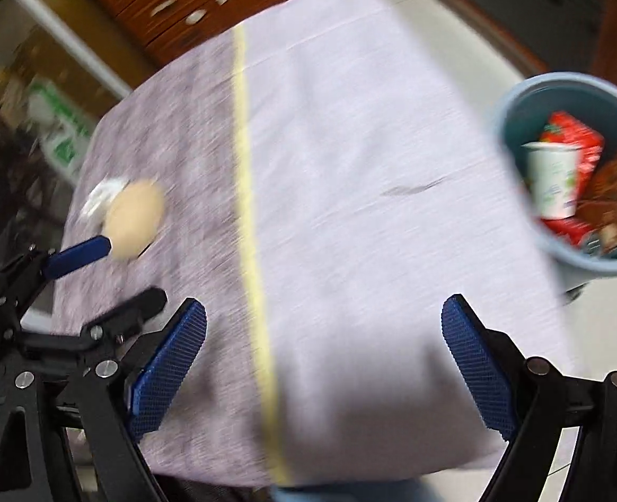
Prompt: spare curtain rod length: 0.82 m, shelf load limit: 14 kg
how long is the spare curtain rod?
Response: The spare curtain rod is 0.82 m long.

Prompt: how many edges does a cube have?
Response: 12 edges

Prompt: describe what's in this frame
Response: A gripper's black fingers with blue pads are over a cloth-covered surface with a round tan object on the left and a bin of trash on the right.

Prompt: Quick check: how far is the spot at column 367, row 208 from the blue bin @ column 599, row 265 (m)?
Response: 0.207 m

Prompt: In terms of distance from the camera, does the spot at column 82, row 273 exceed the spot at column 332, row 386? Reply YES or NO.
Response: YES

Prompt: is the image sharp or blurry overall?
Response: Rather blurry, apart from the gripper

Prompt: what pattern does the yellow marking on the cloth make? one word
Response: Stripe

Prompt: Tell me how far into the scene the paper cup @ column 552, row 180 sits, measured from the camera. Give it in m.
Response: 0.272 m

